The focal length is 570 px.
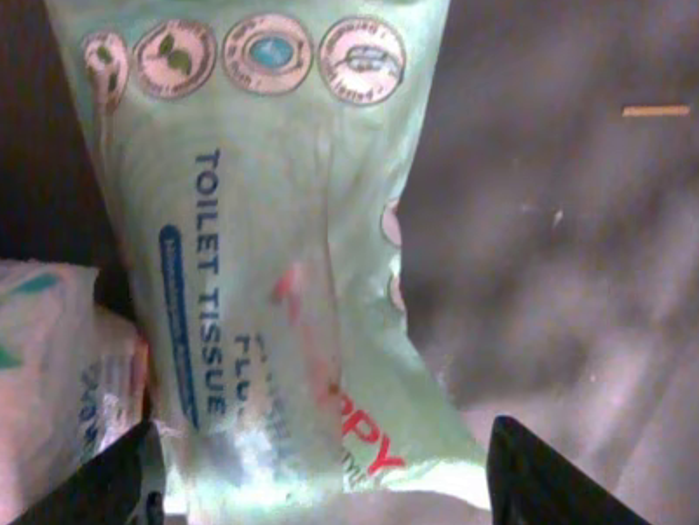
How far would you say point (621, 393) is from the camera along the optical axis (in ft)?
0.459

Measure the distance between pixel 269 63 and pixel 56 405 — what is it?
0.056 m

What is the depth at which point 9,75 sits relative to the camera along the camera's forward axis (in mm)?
122

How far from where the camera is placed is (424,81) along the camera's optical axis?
3.64 inches

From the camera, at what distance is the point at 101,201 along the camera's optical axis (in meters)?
0.127

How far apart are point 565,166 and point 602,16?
0.108ft

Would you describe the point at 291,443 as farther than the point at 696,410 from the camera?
No

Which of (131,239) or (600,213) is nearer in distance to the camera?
(131,239)

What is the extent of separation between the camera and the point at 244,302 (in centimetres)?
8.6

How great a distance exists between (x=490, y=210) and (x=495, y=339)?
0.031 meters

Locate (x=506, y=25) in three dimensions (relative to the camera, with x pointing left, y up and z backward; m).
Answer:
(-0.034, 0.052, -0.124)

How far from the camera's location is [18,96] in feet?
0.404

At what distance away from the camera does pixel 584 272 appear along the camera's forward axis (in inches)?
5.31

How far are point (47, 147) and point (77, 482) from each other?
83mm

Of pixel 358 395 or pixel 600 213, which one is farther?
pixel 600 213

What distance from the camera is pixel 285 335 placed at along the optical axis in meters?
0.088

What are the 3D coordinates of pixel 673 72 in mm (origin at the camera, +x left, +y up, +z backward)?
(-72, 42, -126)

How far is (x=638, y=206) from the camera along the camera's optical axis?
0.432 ft

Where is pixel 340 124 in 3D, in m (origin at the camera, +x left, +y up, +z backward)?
(0.001, 0.022, -0.089)

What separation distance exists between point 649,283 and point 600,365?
0.023 metres

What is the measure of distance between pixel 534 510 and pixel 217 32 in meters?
0.081
